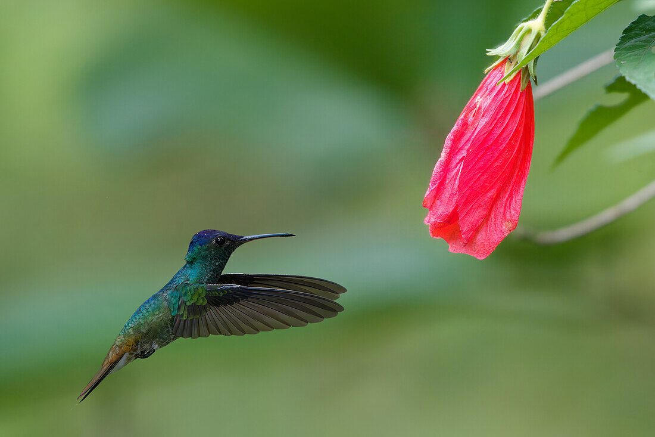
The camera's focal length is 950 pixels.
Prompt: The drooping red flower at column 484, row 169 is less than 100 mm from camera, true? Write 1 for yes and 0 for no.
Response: 0

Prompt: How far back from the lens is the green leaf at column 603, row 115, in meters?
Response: 0.35 m.

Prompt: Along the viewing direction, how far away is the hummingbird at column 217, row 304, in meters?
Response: 0.36 m.

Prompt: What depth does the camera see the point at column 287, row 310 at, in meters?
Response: 0.33 m.

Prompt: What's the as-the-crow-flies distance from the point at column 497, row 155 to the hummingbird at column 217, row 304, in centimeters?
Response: 12 cm.

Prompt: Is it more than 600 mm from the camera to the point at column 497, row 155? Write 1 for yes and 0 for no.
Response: 0

